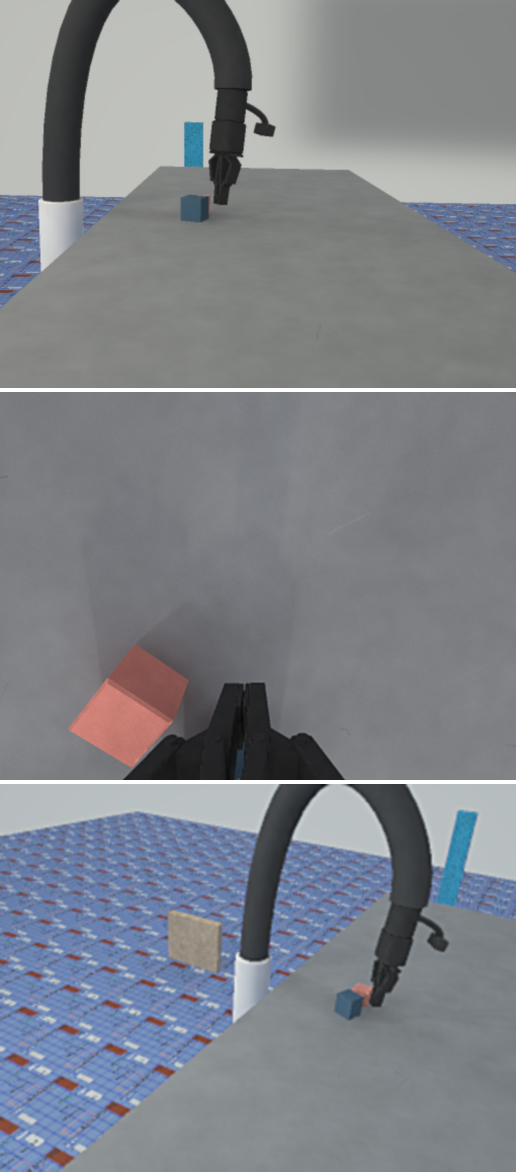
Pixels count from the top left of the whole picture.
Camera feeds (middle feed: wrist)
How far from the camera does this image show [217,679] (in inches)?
7.40

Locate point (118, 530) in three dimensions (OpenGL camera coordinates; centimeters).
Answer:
(-7.0, 2.8, -16.4)

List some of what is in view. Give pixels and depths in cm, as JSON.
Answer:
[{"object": "cube", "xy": [132, 707], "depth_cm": 15.1}]

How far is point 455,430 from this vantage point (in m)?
0.15

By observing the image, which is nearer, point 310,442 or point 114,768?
point 310,442

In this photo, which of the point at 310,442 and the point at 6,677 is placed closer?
the point at 310,442

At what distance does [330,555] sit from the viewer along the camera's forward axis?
16.6 cm

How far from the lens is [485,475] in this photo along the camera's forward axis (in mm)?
154

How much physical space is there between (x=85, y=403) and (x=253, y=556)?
103 millimetres

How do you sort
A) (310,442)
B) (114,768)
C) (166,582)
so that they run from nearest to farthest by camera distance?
(310,442), (166,582), (114,768)

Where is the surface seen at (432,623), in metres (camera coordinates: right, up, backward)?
(0.094, -0.020, -0.177)

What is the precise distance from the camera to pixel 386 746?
201mm

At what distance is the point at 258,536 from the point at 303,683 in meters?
0.09

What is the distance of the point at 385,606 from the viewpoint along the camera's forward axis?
0.571 feet

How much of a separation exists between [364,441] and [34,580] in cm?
18.0

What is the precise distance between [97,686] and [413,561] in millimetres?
188

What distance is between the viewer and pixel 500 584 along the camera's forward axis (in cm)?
17.0

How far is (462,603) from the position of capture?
173 millimetres
